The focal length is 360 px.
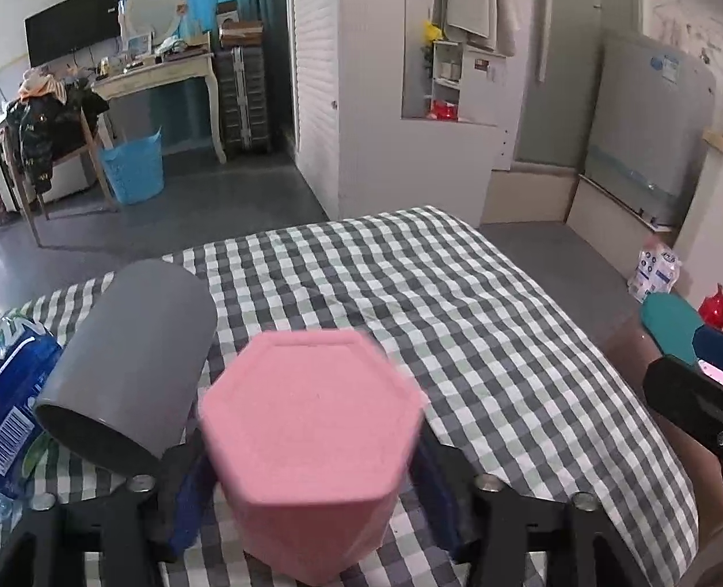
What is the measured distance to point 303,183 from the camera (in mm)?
1715

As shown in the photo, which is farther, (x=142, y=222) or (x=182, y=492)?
(x=142, y=222)

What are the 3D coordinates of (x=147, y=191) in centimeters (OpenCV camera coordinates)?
(-108.9, -55.9, 154.7)

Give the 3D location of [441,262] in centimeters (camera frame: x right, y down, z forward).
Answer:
(6.7, -2.7, 29.3)

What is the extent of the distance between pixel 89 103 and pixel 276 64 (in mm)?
1105

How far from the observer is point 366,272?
27.2cm

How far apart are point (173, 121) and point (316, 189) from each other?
1370 mm

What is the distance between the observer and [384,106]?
974 millimetres

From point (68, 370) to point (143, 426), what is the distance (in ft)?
0.131

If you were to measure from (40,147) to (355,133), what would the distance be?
127.9 centimetres

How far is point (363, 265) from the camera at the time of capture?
0.278m

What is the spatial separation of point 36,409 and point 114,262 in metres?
1.362

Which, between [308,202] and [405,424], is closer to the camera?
[405,424]

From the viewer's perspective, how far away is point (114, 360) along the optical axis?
11.4cm

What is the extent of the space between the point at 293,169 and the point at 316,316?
71.00 inches

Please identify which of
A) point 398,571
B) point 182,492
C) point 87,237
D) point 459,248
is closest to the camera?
point 182,492

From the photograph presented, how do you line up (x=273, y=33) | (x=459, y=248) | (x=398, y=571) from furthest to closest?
(x=273, y=33) → (x=459, y=248) → (x=398, y=571)

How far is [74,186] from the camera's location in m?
1.661

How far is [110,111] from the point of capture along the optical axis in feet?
5.617

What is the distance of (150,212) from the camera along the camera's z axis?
1.462 metres

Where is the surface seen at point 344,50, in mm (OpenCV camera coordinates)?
(-21, -689, 830)

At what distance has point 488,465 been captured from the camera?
15.9cm

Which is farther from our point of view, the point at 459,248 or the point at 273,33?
the point at 273,33
